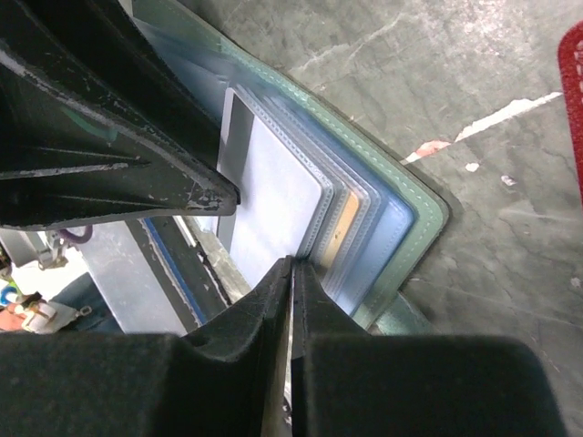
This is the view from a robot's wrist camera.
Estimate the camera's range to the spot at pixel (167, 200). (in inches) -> ~5.9in.
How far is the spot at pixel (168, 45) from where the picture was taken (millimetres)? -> ~167mm.
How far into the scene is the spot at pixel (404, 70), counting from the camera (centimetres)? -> ~10.1cm.
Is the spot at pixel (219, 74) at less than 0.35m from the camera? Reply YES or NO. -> YES.
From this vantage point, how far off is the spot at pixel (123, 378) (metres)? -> ~0.032m.
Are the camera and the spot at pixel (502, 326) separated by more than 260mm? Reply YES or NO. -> NO.
